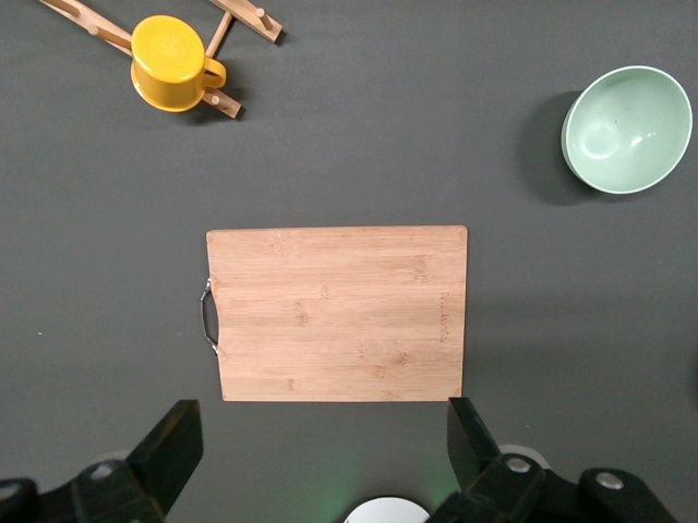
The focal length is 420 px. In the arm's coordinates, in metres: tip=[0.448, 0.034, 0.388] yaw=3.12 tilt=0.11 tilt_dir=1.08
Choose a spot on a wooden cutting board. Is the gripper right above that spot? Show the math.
Wooden cutting board: at (335, 313)
Where the gripper would land: (358, 260)
Error right in the picture ≈ -0.032 m
Error up in the picture ≈ -0.070 m
Picture right, in the arm's axes = (cos(yaw), sin(yaw)) = (cos(3.12), sin(3.12)) = (-1.000, 0.022)
Picture up, in the arm's axes = (-sin(yaw), cos(yaw)) = (-0.022, -1.000)
Move = error right × picture right + error up × picture up = -0.032 × (-1.000, 0.022) + (-0.070) × (-0.022, -1.000) = (0.034, 0.069) m
New position = tip + move = (0.448, 0.034) + (0.034, 0.069) = (0.482, 0.103) m
Distance to move = √(0.034² + 0.069²) = 0.077 m
Lined up (within 0.02 m)? 0.077 ≥ 0.02, so no
